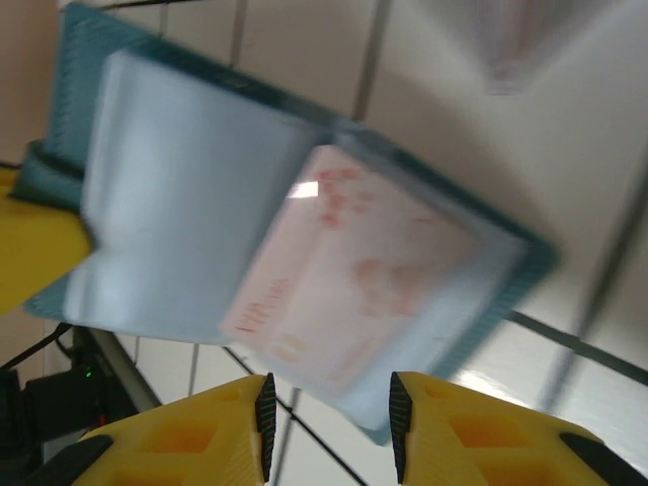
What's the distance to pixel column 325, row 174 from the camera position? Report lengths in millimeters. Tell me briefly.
Its depth is about 123 millimeters.
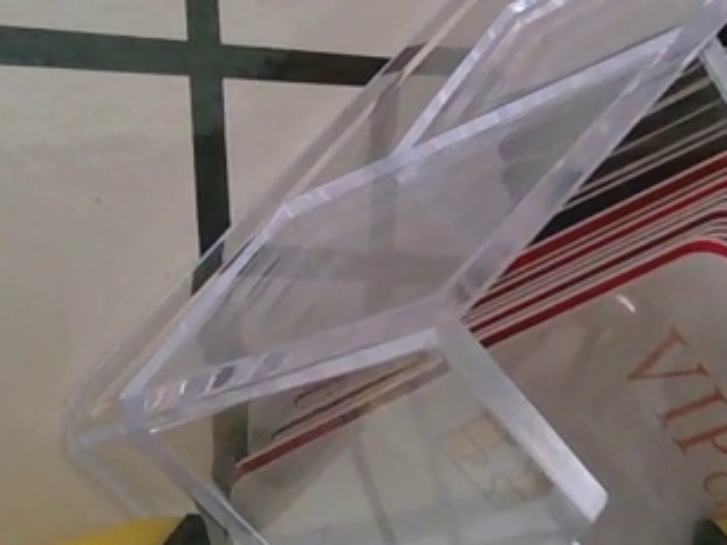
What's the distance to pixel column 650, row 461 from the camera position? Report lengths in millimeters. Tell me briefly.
Its depth is about 76 millimeters.
